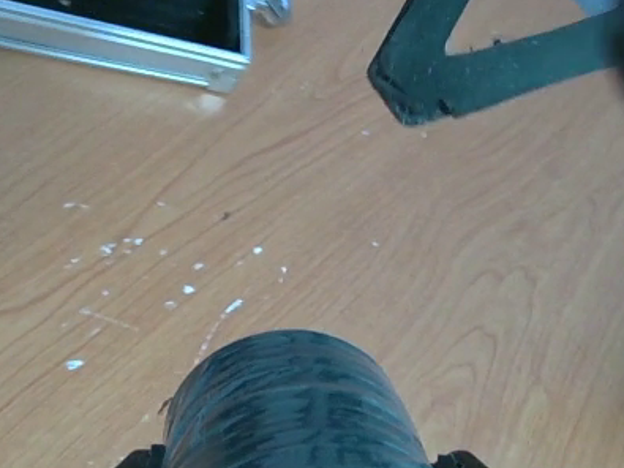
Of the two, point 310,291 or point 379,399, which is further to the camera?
point 310,291

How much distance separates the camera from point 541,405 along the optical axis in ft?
1.238

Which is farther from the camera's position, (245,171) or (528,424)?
(528,424)

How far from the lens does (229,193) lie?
333mm

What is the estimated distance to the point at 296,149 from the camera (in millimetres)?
365

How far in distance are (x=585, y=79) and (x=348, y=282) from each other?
320 mm

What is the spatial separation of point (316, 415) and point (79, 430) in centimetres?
21.8

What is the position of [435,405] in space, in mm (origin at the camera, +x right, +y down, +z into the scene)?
(69, 96, 343)

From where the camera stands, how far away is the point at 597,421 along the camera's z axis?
39.4 cm

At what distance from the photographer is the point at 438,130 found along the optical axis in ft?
1.397

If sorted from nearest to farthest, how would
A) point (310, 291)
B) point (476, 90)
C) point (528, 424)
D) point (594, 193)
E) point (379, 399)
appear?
1. point (379, 399)
2. point (476, 90)
3. point (310, 291)
4. point (528, 424)
5. point (594, 193)

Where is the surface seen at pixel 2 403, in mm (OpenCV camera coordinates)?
(-127, 70, 246)

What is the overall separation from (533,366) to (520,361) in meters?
0.010

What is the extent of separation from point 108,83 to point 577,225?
33.6cm

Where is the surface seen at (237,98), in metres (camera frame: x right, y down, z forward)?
(-0.043, -0.077, 0.359)

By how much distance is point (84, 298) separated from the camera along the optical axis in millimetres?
277

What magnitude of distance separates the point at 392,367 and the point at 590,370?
15.6cm

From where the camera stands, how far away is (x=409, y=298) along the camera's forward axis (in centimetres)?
36.2

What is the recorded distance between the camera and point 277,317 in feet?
1.044

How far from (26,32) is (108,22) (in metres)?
0.043

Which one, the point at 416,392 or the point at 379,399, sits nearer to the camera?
the point at 379,399

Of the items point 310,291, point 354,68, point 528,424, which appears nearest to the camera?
point 310,291

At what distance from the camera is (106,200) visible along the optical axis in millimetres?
300
